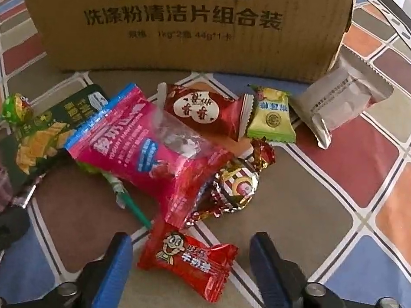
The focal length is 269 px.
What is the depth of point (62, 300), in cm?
6.8
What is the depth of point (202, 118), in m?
0.15
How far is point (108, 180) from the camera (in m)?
0.14
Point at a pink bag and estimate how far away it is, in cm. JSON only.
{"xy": [144, 149], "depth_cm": 12.2}
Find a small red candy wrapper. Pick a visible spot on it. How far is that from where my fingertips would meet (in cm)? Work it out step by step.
Where the fingertips would meet: pixel (193, 239), depth ≈ 12.9 cm
Small red candy wrapper: pixel (189, 266), depth ≈ 11.1 cm
Forward = object depth − fingertip depth = 11.1 − 12.9 = -1.8 cm
Right of the fingertips ≈ -0.2 cm
Down from the fingertips ≈ 0.7 cm
Total distance = √(forward² + right² + down²) = √((-1.8)² + (-0.2)² + 0.7²) = 1.9 cm
